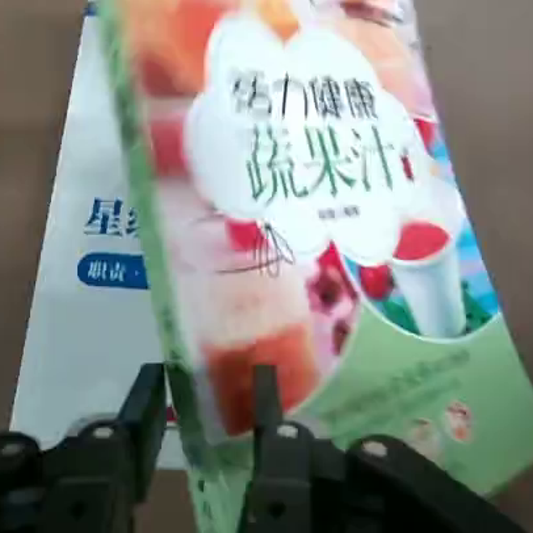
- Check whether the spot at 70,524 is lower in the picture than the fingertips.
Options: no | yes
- yes
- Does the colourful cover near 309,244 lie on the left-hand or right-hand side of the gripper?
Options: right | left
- right
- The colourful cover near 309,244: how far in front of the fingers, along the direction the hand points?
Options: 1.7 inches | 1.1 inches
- 1.7 inches
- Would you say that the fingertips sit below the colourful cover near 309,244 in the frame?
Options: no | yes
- yes
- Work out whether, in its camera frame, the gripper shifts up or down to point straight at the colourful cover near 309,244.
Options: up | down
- up
